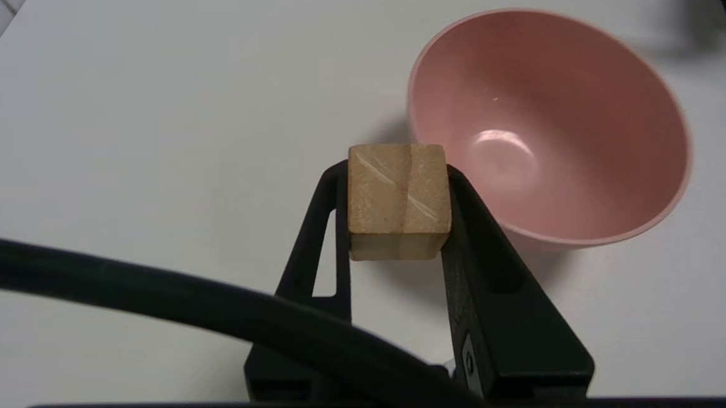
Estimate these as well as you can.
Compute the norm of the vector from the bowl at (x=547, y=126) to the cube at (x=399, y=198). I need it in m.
0.20 m.
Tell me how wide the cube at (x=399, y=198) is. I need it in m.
0.03 m.
